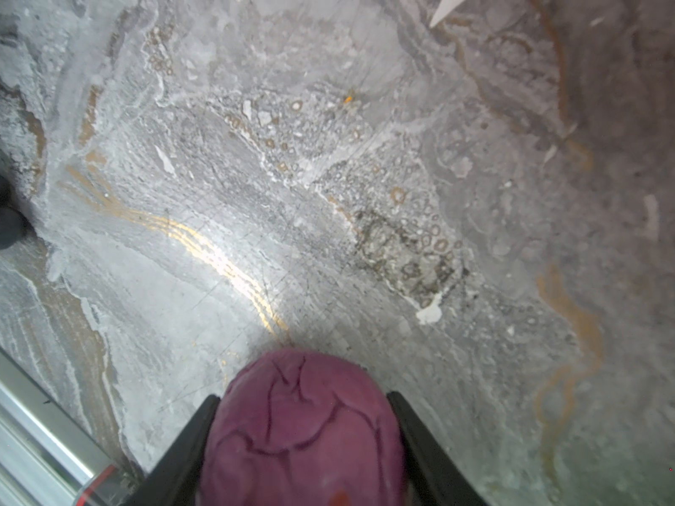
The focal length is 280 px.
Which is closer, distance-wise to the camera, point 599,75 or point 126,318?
point 599,75

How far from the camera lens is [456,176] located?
0.10 m

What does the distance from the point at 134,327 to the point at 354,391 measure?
9.7 cm

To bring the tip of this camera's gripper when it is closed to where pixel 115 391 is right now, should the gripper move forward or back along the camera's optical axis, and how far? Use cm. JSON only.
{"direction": "forward", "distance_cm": 2.3}

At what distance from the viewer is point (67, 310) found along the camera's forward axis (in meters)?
0.11

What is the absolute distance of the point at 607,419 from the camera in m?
0.10

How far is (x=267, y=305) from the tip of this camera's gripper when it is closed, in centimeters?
3.5

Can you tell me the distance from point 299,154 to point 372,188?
1.09 inches

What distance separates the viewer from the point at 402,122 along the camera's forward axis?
9.5 centimetres

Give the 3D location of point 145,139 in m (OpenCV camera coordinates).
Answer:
(-0.076, -0.042, 0.101)

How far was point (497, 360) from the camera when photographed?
10.2 cm

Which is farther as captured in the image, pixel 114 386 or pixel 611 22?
pixel 114 386

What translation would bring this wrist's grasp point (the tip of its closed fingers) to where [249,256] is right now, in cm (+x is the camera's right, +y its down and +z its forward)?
(-2.0, -4.8, 1.0)

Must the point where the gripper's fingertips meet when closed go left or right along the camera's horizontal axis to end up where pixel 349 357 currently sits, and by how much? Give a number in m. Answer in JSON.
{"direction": "right", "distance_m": 0.018}

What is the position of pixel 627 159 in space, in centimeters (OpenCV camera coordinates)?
(8.2, -2.5, 9.3)

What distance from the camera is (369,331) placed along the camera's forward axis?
0.342 feet

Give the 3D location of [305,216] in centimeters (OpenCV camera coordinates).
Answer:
(-1.2, -1.2, 10.1)

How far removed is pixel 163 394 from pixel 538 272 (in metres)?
0.15

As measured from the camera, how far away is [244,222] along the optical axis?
10.3 centimetres

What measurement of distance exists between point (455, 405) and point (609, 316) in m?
0.05

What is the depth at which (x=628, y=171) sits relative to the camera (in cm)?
9.3

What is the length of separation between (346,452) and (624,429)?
0.09m

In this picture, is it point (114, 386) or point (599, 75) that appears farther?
point (114, 386)

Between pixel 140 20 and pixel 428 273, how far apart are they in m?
0.14

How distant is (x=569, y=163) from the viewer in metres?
0.09
